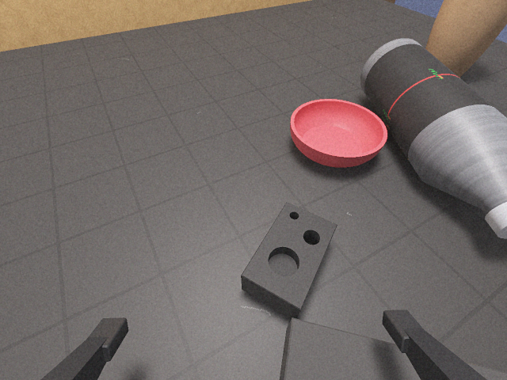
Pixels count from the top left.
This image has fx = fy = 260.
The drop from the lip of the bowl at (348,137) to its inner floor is 0.023 m.
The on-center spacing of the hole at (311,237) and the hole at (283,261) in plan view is 0.025 m.
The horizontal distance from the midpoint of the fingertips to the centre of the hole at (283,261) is 0.043 m.
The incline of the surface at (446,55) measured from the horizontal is 80°.
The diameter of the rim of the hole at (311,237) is 0.011 m.
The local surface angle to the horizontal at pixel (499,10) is 88°.
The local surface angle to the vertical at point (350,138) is 89°.
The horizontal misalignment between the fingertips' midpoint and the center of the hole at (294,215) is 0.077 m.
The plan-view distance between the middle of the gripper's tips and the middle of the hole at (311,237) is 0.067 m.
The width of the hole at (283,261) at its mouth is 0.019 m.
